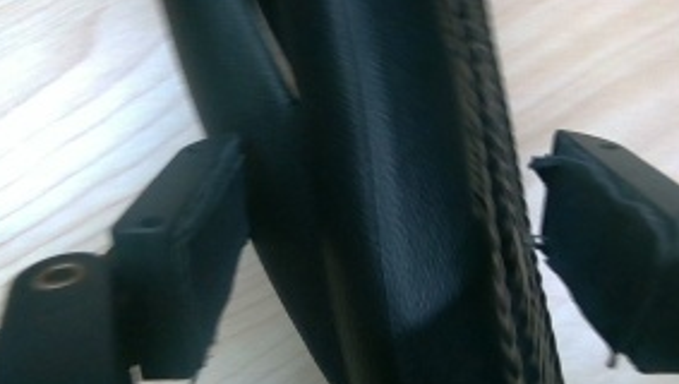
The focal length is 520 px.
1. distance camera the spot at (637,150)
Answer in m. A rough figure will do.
0.18 meters.
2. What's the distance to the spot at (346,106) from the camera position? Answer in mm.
89 millimeters.
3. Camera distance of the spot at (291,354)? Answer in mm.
175 millimeters.
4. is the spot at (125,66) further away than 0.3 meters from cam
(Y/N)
N.
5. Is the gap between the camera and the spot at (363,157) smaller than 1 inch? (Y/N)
N.
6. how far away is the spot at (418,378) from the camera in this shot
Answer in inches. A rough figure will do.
3 inches.
